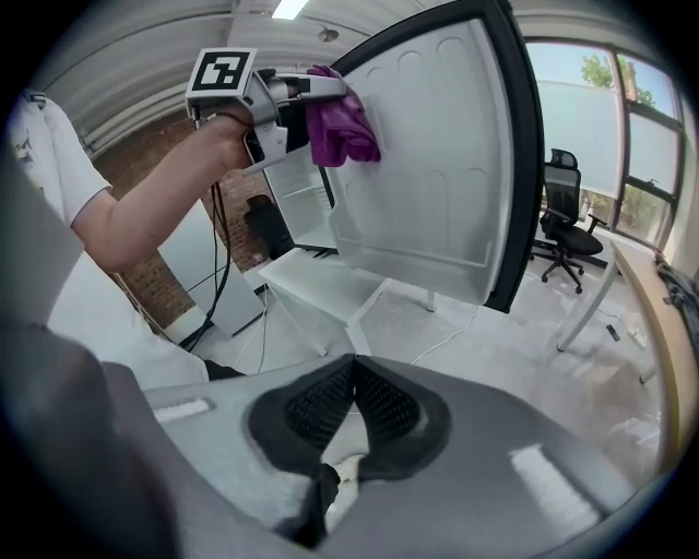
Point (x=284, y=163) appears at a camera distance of 54.5 cm.
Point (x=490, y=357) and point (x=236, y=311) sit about 183.6 cm from each other.
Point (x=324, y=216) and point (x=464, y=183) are 64.5 cm apart.
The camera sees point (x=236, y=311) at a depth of 124.7 cm.
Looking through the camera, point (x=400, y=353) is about 84.6 cm away.
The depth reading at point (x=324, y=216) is 72.8 cm.
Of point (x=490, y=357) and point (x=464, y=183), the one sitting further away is point (x=490, y=357).
